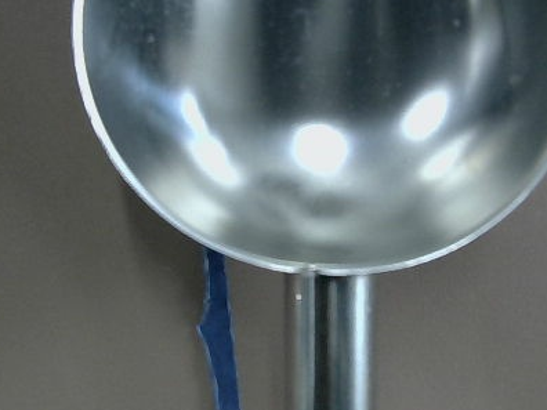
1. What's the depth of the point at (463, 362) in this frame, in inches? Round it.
The depth is 7 inches.
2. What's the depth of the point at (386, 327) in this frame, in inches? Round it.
The depth is 7 inches.
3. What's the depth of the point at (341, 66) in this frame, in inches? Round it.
The depth is 6 inches.
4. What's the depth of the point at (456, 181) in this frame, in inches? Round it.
The depth is 5 inches.
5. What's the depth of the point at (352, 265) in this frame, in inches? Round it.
The depth is 5 inches.
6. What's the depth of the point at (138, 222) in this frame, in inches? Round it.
The depth is 7 inches.
